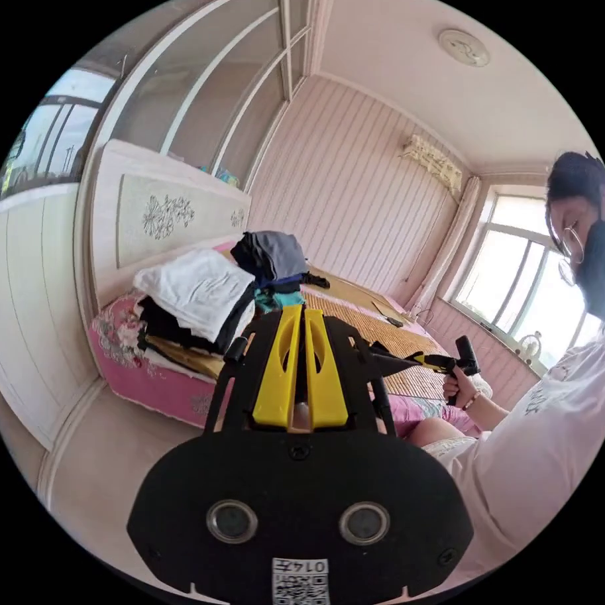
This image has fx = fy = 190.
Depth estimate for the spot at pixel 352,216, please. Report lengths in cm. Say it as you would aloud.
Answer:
two hundred forty centimetres
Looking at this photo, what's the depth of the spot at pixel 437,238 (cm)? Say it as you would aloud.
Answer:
two hundred fifty-two centimetres
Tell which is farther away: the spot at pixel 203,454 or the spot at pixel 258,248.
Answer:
the spot at pixel 258,248
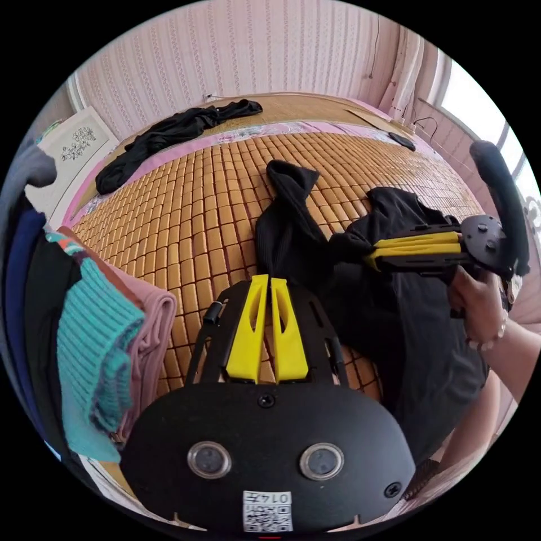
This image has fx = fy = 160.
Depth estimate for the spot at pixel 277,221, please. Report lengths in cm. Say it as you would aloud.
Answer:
twenty-seven centimetres
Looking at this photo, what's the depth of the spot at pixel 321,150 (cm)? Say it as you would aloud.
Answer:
thirty-seven centimetres
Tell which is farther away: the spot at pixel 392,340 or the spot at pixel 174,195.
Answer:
the spot at pixel 174,195
